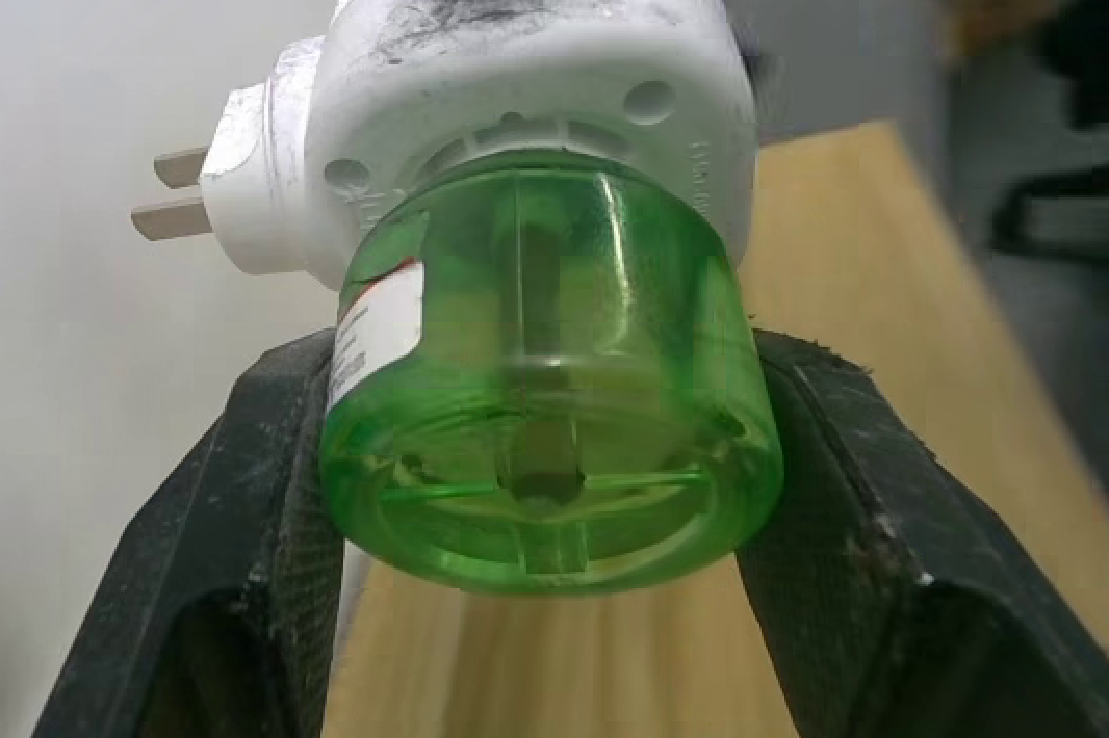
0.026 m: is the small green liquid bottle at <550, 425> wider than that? yep
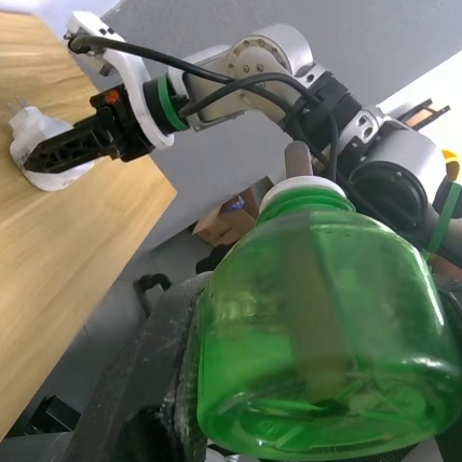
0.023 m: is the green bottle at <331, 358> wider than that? yep
